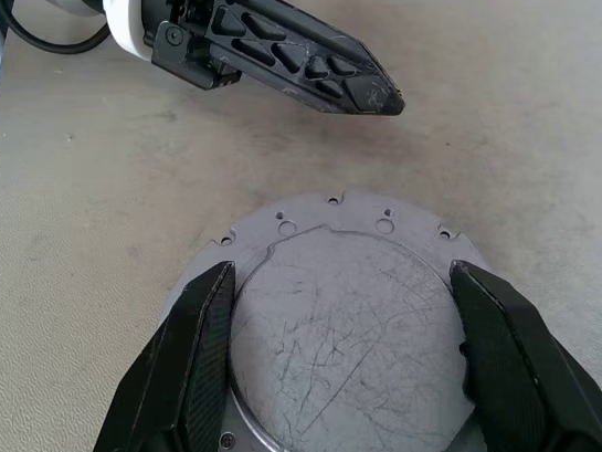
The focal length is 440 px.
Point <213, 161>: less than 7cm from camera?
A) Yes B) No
B)

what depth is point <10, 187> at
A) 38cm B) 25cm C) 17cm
C)

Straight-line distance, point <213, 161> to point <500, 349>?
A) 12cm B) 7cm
A)

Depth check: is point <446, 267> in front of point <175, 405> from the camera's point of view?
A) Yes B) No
B)

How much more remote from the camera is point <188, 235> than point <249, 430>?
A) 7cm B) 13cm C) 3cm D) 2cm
A)

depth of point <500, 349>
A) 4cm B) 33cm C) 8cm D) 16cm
C)

